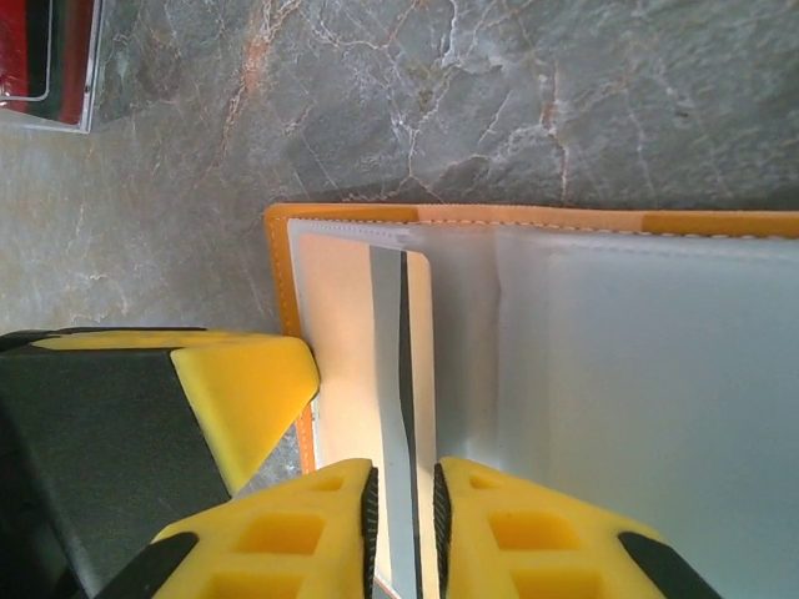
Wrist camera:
How much should the claw move across and up or down to aim at the thin card at pixel (402, 362)?
=> Just 1 mm left and 15 mm up.
tcp to the thin card at pixel (402, 362) along the approach axis, how far
=> 17 mm or so.
